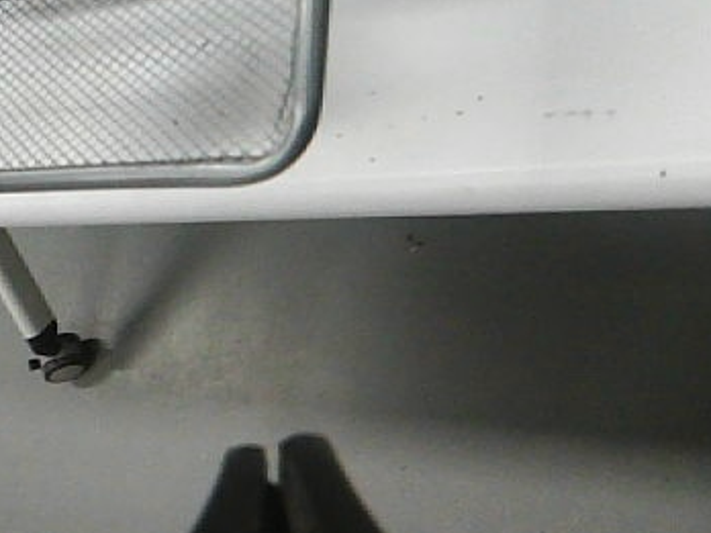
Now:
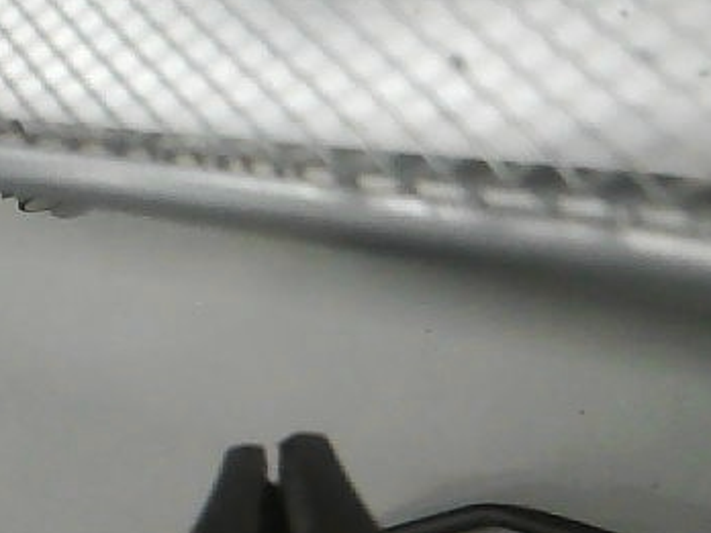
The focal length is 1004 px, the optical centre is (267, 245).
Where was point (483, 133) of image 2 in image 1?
[284, 202]
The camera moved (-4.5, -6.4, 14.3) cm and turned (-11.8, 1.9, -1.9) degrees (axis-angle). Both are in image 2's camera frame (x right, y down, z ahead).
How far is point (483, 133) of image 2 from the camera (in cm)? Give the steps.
Match in image 1: (284, 202)
Lens distortion: small
Corrected for the turn = (284, 202) rotated by (11.8, -1.9, 1.9) degrees = (256, -10)
Shift in x = 256 - 483 = -227 px
Pixels from centre = 256 - 267 = -11 px
Depth = (focal length × move right - pixels from centre × move ahead) / shift = (1004 × (-4.5) - (-11) × 14.3) / (-227) = (-4518 - (-157.3)) / (-227) = -4360.7 / (-227) = 19.2 cm
